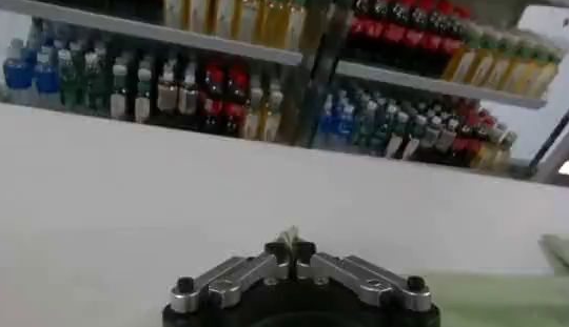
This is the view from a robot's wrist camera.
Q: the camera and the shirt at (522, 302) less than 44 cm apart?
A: yes
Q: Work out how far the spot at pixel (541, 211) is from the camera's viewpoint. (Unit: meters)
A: approximately 0.489 m
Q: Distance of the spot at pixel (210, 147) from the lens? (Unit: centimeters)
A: approximately 40.8 cm
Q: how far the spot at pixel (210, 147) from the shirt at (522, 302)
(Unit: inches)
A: approximately 13.7 in
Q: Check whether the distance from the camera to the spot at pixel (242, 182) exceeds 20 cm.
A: yes
